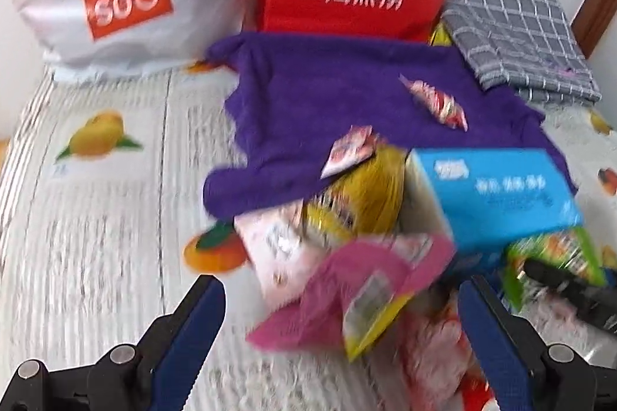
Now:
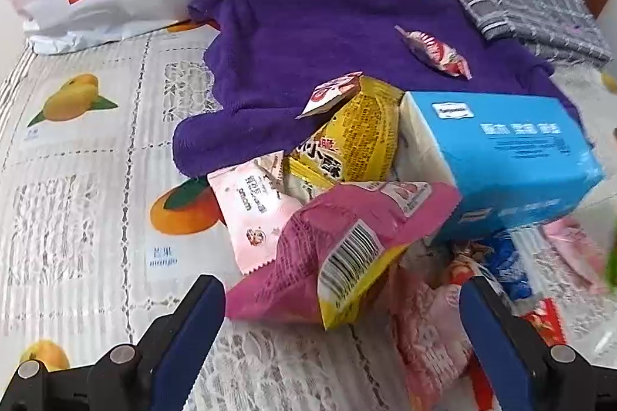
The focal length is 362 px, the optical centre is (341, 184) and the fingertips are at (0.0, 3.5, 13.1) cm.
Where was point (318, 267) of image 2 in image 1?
[343, 312]
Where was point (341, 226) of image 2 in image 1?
[361, 278]
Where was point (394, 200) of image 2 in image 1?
[402, 254]
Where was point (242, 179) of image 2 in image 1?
[269, 228]
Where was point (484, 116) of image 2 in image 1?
[478, 172]
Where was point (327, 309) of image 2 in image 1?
[351, 344]
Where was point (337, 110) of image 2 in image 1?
[353, 171]
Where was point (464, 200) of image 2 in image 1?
[459, 251]
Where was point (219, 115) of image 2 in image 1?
[245, 168]
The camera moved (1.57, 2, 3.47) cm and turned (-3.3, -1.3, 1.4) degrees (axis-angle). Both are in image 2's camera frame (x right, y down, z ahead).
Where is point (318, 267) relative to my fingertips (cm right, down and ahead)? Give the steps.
Match in image 1: (343, 312)
Lens distortion: small
Corrected for the turn = (343, 312) rotated by (3.3, 1.3, -1.4) degrees = (354, 289)
Shift in x = 354 − 318 = 36 px
Pixels from centre = 354 − 341 = 13 px
Depth = (focal length × move right − pixels from centre × move ahead) / shift = (362 × 1.57 − 13 × 3.47) / 36 = (568.34 − 45.11) / 36 = 523.23 / 36 = 14.5 cm
Right of the camera = (x − centre x) × depth / focal length = (318 − 341) × 14.5 / 362 = -0.9 cm
Down from the camera = (y − centre y) × depth / focal length = (267 − 184) × 14.5 / 362 = 3.3 cm
From the fingertips = (right, down, depth) − fingertips = (-0.9, 3.3, 14.5) − (0.0, 3.5, 13.1) = (-0.9, -0.2, 1.4) cm
Between the fingers? maybe
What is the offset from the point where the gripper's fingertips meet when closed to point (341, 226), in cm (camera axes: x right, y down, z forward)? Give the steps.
Match in image 1: (361, 278)
Lens distortion: small
Corrected for the turn = (361, 278) rotated by (3.3, 1.3, -1.4) degrees = (371, 256)
Shift in x = 371 − 341 = 30 px
Pixels from centre = 371 − 341 = 30 px
Depth = (focal length × move right − pixels from centre × move ahead) / shift = (362 × 1.57 − 30 × 3.47) / 30 = (568.34 − 104.1) / 30 = 464.24 / 30 = 15.5 cm
Right of the camera = (x − centre x) × depth / focal length = (341 − 341) × 15.5 / 362 = 0.0 cm
Down from the camera = (y − centre y) × depth / focal length = (226 − 184) × 15.5 / 362 = 1.8 cm
From the fingertips = (right, down, depth) − fingertips = (0.0, 1.8, 15.5) − (0.0, 3.5, 13.1) = (0.0, -1.7, 2.4) cm
Between the fingers? no
